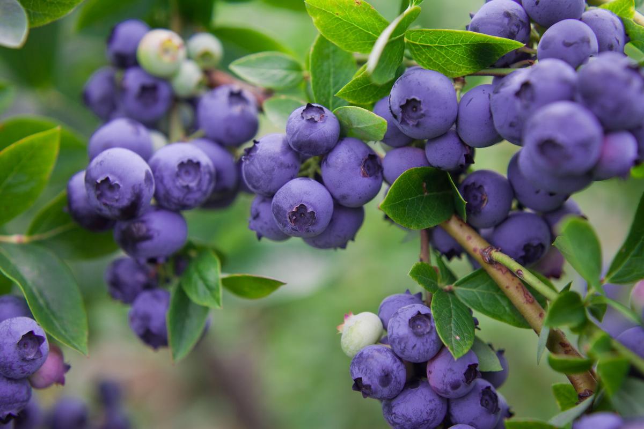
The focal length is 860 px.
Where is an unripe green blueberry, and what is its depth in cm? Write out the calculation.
Position in the image: (161, 52)
Endpoints: (156, 75), (165, 29)
Apparent size = sqrt((165 - 156)**2 + (75 - 29)**2) = 47 px
Physical size ~ 1.2 cm
Distance = focal length * physical size / apparent size = 860 * 1.2 / 47 = 22.0 cm
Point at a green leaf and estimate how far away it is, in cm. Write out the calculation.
Position in the image: (456, 50)
Endpoints: (408, 47), (521, 46)
Apparent size = sqrt((521 - 408)**2 + (47 - 46)**2) = 113 px
Physical size ~ 2.4 cm
Distance = focal length * physical size / apparent size = 860 * 2.4 / 113 = 18.3 cm
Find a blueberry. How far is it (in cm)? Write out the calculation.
Position in the image: (562, 139)
Endpoints: (524, 146), (602, 133)
Apparent size = sqrt((602 - 524)**2 + (146 - 133)**2) = 79 px
Physical size ~ 1.4 cm
Distance = focal length * physical size / apparent size = 860 * 1.4 / 79 = 15.2 cm
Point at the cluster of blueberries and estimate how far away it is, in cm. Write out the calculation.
Position in the image: (157, 161)
Endpoints: (134, 331), (173, 32)
Apparent size = sqrt((173 - 134)**2 + (331 - 32)**2) = 302 px
Physical size ~ 7.8 cm
Distance = focal length * physical size / apparent size = 860 * 7.8 / 302 = 22.2 cm
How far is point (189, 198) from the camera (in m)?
0.206
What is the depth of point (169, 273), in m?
0.228
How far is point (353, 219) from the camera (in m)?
0.194
